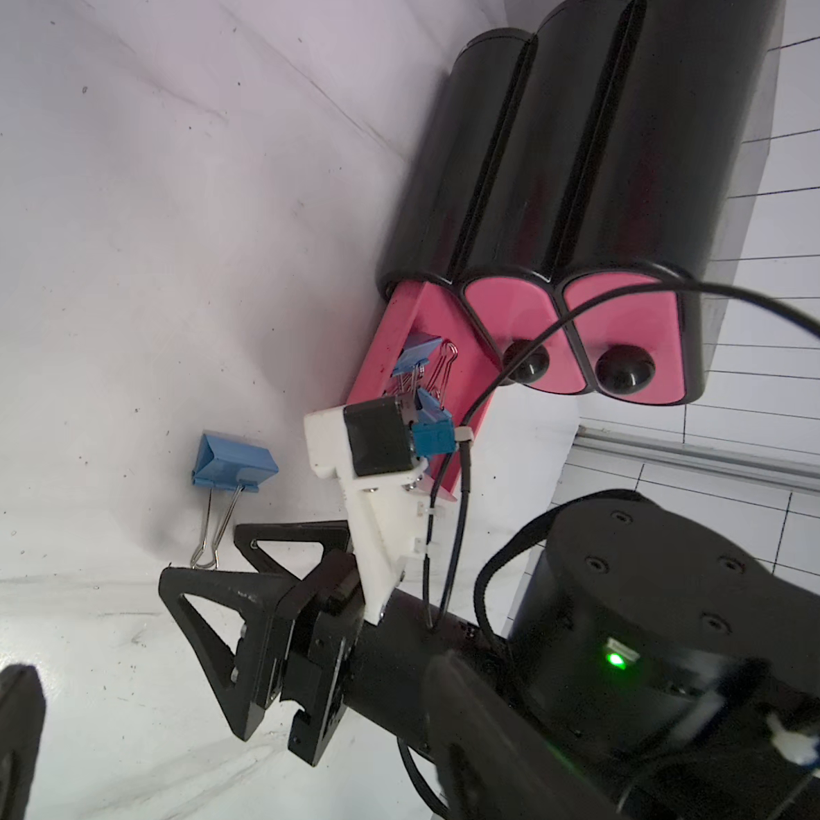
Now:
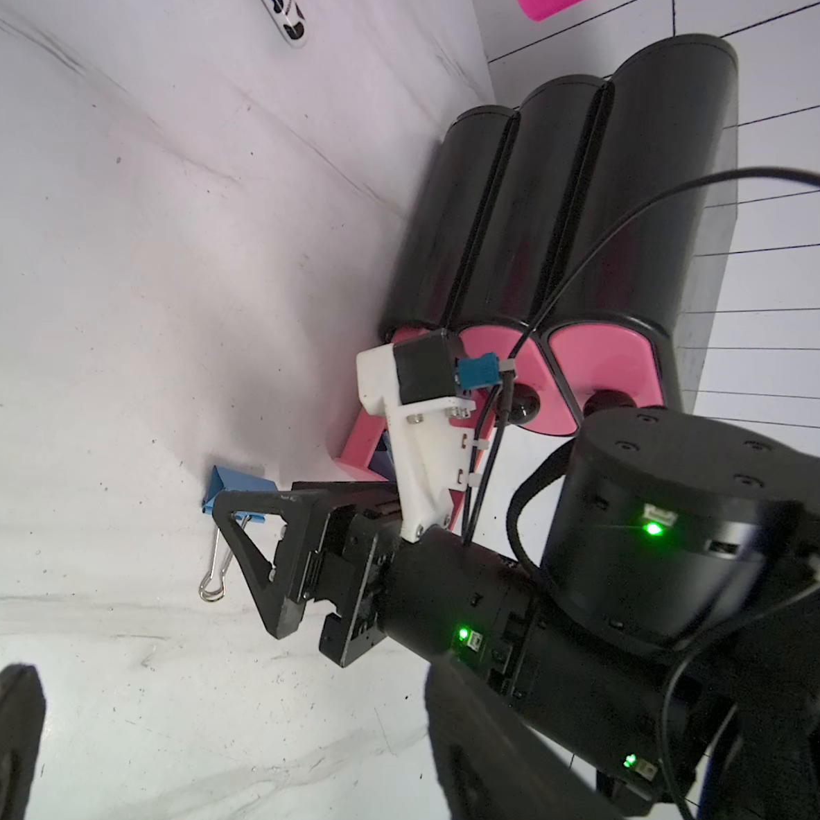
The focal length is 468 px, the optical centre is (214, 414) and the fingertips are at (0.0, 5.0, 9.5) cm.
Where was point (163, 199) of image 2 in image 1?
[139, 137]
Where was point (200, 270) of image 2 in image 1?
[183, 219]
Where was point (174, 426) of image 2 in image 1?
[158, 393]
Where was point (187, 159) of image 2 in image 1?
[165, 89]
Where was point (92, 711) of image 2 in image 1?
[81, 691]
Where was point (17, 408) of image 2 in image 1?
out of view
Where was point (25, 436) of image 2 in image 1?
out of view
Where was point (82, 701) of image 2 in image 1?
[69, 681]
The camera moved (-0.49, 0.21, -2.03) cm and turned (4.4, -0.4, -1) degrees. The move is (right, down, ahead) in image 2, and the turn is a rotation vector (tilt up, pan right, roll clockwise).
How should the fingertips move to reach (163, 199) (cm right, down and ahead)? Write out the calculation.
In image 1: (139, 137)
Lens distortion: small, but non-square pixels can throw off triangulation
Depth ~ 25.7 cm
Right of the camera ~ -2.8 cm
Down from the camera ~ -11.1 cm
From the fingertips = (right, down, depth) - fingertips = (-2.8, -11.1, 25.7) - (0.0, 5.0, 9.5) = (-2.8, -16.1, 16.2) cm
Is that point where the fingertips would close? no
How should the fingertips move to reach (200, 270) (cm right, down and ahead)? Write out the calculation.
In image 1: (183, 219)
Lens distortion: small
With the camera's turn undone = (183, 219) rotated by (-4.4, 0.4, 1) degrees = (190, 260)
Parallax in x = 190 - 200 = -10 px
Pixels from centre = 190 - 214 = -24 px
Depth = (focal length * move right - pixels from centre * move ahead) / parallax = (468 * (-0.49) - (-24) * (-2.03)) / (-10) = (-229.32 - 48.72) / (-10) = -278.04 / (-10) = 27.8 cm
Right of the camera ~ -0.9 cm
Down from the camera ~ -8.0 cm
From the fingertips = (right, down, depth) - fingertips = (-0.9, -8.0, 27.8) - (0.0, 5.0, 9.5) = (-0.9, -13.0, 18.3) cm
Is that point where the fingertips would close? no
